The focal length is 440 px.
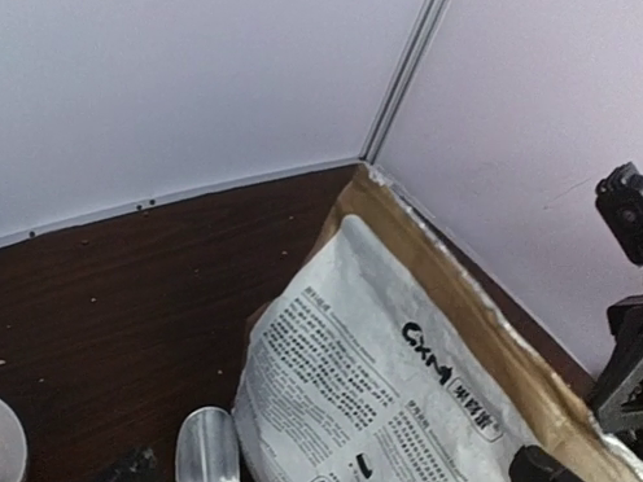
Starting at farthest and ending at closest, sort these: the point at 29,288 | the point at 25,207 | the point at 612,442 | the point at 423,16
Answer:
the point at 423,16 > the point at 25,207 > the point at 29,288 > the point at 612,442

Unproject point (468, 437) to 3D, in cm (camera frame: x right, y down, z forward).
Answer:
(7.7, 10.3, 20.5)

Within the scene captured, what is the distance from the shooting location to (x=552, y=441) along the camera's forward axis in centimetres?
16.3

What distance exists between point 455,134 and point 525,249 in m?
0.260

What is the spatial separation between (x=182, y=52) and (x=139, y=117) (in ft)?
0.348

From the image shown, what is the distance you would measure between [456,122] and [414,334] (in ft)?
2.191

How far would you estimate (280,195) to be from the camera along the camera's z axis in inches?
29.46

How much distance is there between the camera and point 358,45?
28.68 inches

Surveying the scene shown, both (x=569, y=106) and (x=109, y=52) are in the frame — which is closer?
(x=109, y=52)

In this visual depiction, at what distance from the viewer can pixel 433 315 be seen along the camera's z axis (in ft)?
0.731

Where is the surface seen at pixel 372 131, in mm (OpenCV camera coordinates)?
(111, -239, 928)

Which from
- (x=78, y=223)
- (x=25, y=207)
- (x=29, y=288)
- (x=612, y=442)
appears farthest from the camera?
(x=78, y=223)

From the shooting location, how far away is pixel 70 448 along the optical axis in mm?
343

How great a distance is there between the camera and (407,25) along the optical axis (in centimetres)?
76.7

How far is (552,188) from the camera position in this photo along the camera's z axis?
0.689m

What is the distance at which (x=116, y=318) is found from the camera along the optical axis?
47.1 centimetres

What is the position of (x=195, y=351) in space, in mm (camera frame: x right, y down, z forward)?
(-145, 126, 475)

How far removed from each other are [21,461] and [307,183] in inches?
25.27

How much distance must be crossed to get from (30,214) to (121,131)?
0.573 feet

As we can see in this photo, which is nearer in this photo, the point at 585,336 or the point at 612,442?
the point at 612,442

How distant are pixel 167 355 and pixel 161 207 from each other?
261 millimetres

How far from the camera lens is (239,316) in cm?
53.2

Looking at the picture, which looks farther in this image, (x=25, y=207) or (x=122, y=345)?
(x=25, y=207)
